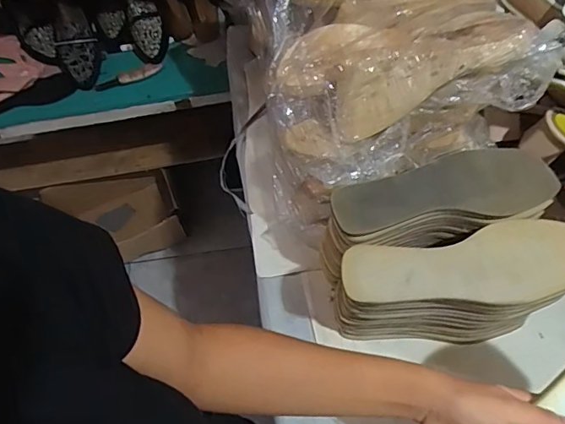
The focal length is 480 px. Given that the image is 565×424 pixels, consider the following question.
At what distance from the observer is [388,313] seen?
1.676ft

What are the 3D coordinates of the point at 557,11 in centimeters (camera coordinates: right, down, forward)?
(45.5, -33.2, 78.2)

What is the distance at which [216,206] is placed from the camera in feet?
5.022

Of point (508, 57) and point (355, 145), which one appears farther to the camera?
point (355, 145)

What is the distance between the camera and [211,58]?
1.099 meters

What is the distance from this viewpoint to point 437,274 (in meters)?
0.468

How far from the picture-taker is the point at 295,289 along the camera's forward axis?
0.648 m

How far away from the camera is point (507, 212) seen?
0.509m

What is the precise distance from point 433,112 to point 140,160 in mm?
1116

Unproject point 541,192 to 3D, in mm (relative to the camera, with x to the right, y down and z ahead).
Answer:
(273, -21, 498)

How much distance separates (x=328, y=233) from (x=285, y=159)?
0.125 meters

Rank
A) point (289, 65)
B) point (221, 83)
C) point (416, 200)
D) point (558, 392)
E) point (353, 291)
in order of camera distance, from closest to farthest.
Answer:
point (558, 392) < point (353, 291) < point (416, 200) < point (289, 65) < point (221, 83)

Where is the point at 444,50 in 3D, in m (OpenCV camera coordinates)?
(0.165, -0.164, 0.483)

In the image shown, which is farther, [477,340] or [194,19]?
[194,19]

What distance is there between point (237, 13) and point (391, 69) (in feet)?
1.610

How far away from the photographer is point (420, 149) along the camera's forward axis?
576mm

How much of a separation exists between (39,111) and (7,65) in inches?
6.14

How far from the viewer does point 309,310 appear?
62.5 centimetres

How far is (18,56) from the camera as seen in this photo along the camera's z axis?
3.629ft

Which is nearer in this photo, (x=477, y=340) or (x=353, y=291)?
(x=353, y=291)

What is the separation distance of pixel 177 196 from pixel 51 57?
0.576 meters

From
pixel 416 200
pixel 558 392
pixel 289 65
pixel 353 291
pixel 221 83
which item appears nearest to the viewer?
pixel 558 392

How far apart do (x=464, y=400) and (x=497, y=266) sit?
0.526 ft
